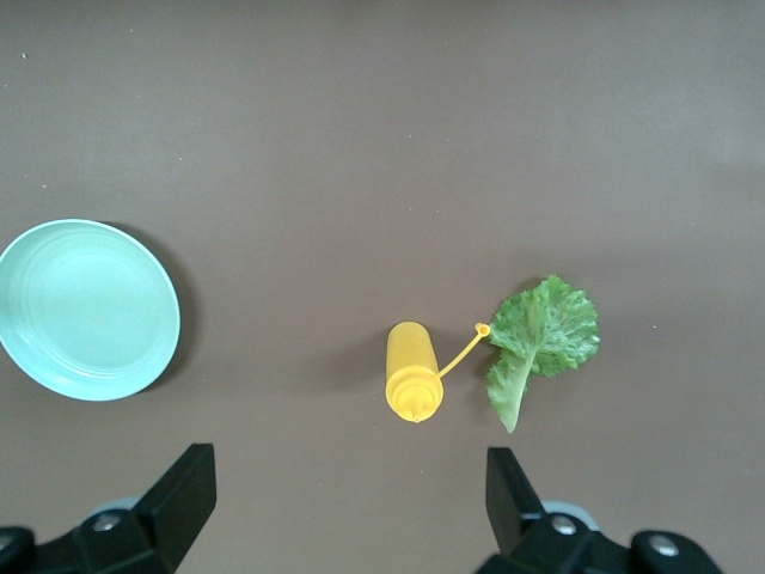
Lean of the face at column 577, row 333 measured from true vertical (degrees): 72 degrees
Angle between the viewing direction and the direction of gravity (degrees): 12 degrees
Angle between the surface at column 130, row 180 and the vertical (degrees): 90 degrees
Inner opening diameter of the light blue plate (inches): 7 inches
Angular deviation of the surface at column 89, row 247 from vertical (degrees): 76 degrees
